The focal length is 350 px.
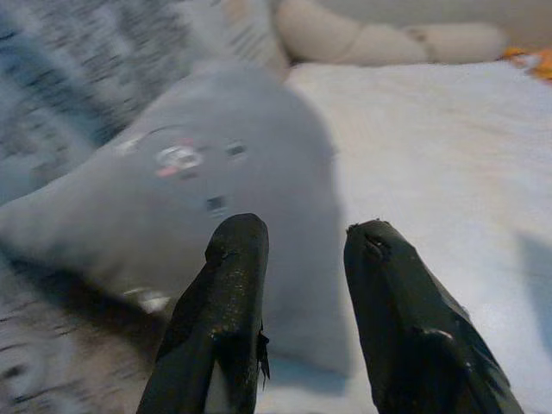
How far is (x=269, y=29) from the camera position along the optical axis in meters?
0.968

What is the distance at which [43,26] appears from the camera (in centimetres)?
28.0

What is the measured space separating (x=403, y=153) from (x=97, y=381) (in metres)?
0.565

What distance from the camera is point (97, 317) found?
0.857ft

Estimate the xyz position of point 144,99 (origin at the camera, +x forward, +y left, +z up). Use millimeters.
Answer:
(384, 145, 120)

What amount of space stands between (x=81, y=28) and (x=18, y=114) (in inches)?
4.47

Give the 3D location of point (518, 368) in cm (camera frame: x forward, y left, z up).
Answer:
(30.7, -20.8, -13.7)

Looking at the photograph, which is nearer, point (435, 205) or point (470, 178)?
point (435, 205)

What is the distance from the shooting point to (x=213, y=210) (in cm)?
25.0

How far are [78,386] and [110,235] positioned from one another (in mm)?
104

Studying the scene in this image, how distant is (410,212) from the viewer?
18.85 inches

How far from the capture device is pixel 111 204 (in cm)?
23.0

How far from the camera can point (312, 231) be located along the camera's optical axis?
302 millimetres

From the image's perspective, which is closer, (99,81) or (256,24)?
(99,81)

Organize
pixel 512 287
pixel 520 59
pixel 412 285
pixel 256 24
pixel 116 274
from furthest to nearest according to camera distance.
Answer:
pixel 520 59
pixel 256 24
pixel 512 287
pixel 116 274
pixel 412 285

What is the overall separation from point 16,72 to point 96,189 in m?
0.111

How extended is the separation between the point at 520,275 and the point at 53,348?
0.439 meters

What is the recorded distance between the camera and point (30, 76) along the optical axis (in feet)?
0.864

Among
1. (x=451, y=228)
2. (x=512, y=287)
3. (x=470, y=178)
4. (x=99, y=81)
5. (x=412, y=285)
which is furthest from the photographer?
(x=470, y=178)

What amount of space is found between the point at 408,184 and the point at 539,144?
31.8 centimetres

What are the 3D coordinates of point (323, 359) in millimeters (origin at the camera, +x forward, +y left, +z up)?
(280, -35, -118)

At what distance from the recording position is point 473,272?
387mm
